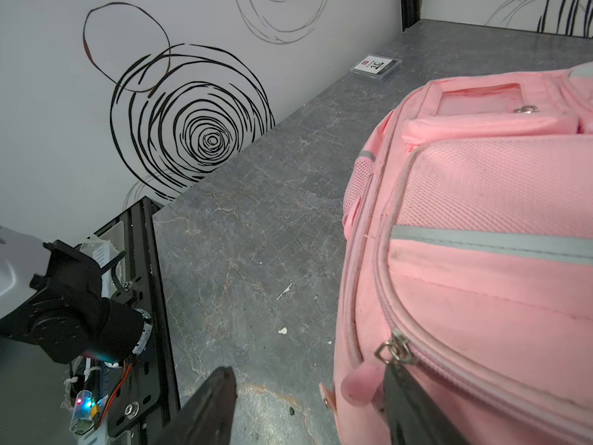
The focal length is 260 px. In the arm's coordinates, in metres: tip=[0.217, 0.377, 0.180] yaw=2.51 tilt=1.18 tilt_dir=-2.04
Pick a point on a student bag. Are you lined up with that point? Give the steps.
Student bag: at (526, 240)
Going straight down, the gripper lands at: (376, 419)
Offset right in the picture ≈ 0.094 m
Offset up in the picture ≈ 0.044 m
Picture right, in the arm's axes = (cos(yaw), sin(yaw)) = (cos(2.51), sin(2.51)) = (-0.807, 0.590)
Picture up, in the arm's axes = (-sin(yaw), cos(yaw)) = (-0.590, -0.807)
Move = offset right * picture right + offset up * picture up = 0.094 * (-0.807, 0.590) + 0.044 * (-0.590, -0.807) = (-0.102, 0.020) m
Target = tip + move = (0.217, 0.377) + (-0.102, 0.020) = (0.115, 0.397) m
Distance to move = sqrt((-0.102)^2 + 0.020^2) = 0.104 m
Lined up (within 0.02 m)? 0.104 >= 0.02, so no
